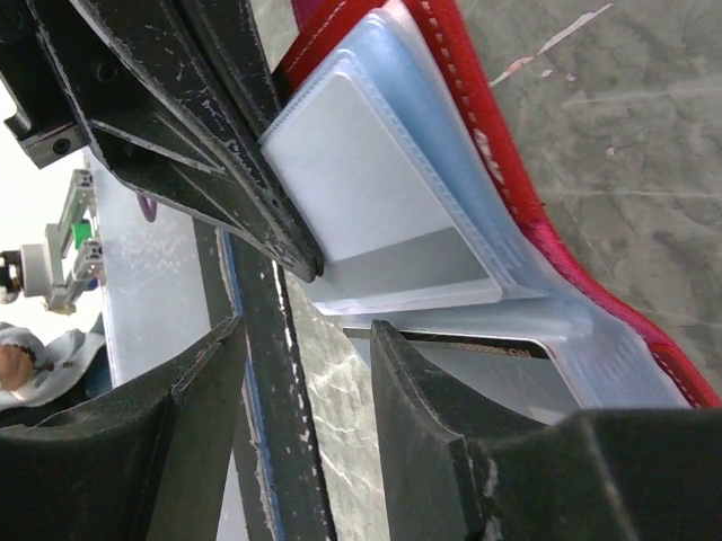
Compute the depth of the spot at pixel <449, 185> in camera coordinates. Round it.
Roughly 9 centimeters.
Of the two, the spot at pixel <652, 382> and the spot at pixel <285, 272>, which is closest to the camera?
The spot at pixel <652, 382>.
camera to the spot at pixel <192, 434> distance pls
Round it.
Roughly 9 centimeters.
